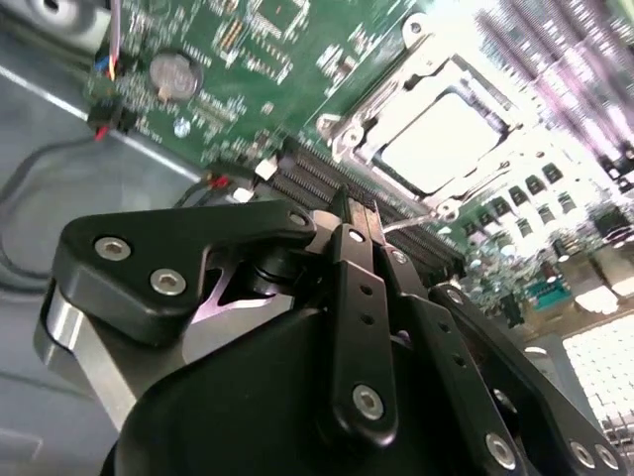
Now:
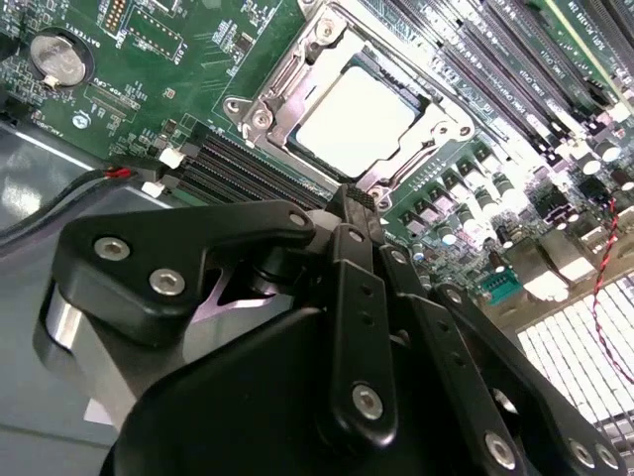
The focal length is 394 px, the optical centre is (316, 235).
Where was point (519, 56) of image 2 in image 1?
[607, 88]
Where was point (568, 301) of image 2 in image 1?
[617, 315]
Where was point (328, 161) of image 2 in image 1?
[404, 176]
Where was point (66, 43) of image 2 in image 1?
[184, 62]
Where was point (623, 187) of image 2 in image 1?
out of view
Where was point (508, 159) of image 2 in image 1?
[577, 180]
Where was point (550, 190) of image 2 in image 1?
[611, 211]
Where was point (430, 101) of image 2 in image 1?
[513, 126]
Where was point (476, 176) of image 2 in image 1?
[544, 194]
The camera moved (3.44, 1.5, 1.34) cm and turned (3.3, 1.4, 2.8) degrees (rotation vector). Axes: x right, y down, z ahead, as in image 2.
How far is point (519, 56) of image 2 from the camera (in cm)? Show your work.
Same point in image 1: (607, 88)
Lens distortion: small
With the camera's turn undone = (607, 88) rotated by (-3.3, -1.4, -2.8) degrees = (580, 102)
Shift in x = 580 − 519 = 61 px
Pixels from centre = 580 − 316 = 264 px
Depth = (focal length × move right − pixels from centre × move ahead) / shift = (394 × 3.44 − 264 × 1.34) / 61 = (1355.36 − 353.76) / 61 = 1001.6 / 61 = 16.4 cm
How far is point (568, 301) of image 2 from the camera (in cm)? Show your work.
Same point in image 1: (617, 315)
Lens distortion: small
With the camera's turn undone = (617, 315) rotated by (-3.3, -1.4, -2.8) degrees = (610, 323)
Shift in x = 610 − 568 = 42 px
Pixels from centre = 610 − 316 = 294 px
Depth = (focal length × move right − pixels from centre × move ahead) / shift = (394 × 3.44 − 294 × 1.34) / 42 = (1355.36 − 393.96) / 42 = 961.4 / 42 = 22.9 cm
